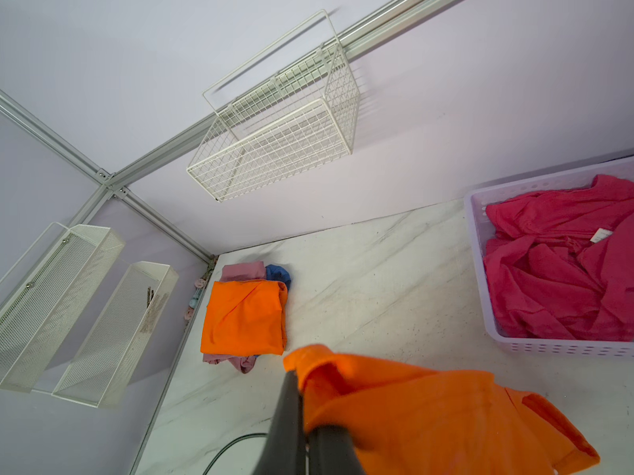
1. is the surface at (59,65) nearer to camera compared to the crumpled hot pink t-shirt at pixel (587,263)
no
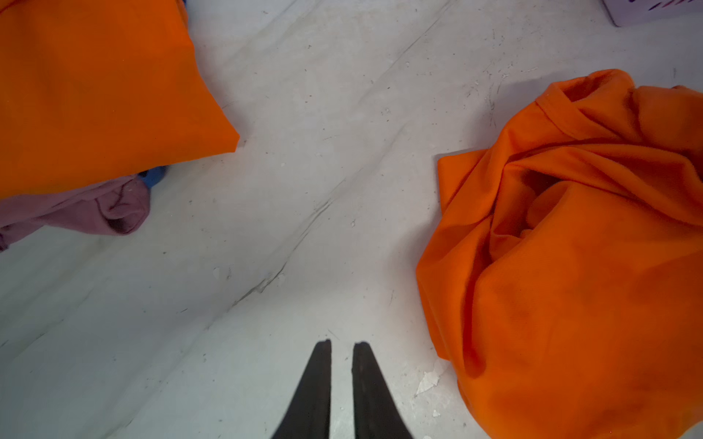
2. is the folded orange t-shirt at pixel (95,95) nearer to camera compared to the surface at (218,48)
yes
